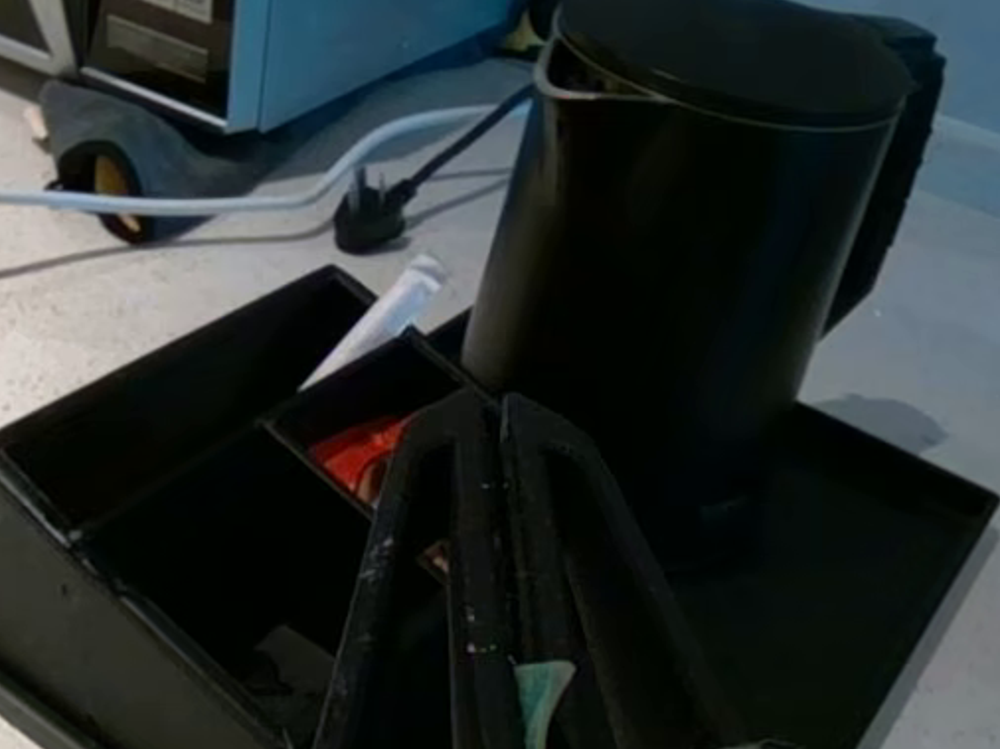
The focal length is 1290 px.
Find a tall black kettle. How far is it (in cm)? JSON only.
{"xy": [736, 107], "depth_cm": 38.3}
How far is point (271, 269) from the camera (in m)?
0.64
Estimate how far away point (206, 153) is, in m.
0.69
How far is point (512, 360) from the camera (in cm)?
46.8
